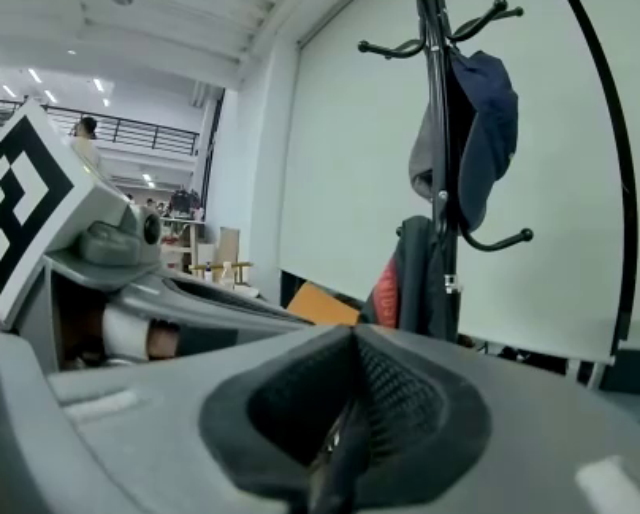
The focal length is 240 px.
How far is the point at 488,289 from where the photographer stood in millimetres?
573

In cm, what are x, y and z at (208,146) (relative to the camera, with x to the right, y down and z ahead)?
(-318.8, -291.0, 595.8)

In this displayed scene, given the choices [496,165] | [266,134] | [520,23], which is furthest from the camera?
[266,134]

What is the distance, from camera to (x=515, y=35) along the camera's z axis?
14.59 inches

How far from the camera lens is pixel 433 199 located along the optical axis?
0.979 ft

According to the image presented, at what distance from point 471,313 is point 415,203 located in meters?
0.398

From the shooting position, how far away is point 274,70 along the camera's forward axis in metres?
1.490

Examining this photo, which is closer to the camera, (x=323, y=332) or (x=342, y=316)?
(x=323, y=332)

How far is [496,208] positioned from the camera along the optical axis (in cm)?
53.4

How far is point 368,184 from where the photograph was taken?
0.955 meters

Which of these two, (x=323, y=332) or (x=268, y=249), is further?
(x=268, y=249)

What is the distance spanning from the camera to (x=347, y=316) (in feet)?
2.472

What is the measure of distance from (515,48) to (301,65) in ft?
5.240

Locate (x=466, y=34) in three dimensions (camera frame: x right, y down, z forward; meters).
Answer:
(0.210, -0.320, 0.213)

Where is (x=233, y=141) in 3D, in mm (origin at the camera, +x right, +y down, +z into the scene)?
(-931, -1153, 2258)

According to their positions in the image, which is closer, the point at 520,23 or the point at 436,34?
the point at 436,34

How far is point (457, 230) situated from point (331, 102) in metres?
1.213

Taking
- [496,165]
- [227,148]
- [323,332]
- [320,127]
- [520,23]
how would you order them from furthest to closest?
[227,148], [320,127], [520,23], [496,165], [323,332]

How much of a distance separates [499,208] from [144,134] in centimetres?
860.6

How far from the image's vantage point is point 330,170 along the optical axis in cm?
118.3

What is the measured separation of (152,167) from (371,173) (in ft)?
25.693

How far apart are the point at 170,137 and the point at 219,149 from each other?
511.7 cm

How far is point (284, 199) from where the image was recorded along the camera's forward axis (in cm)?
165.3
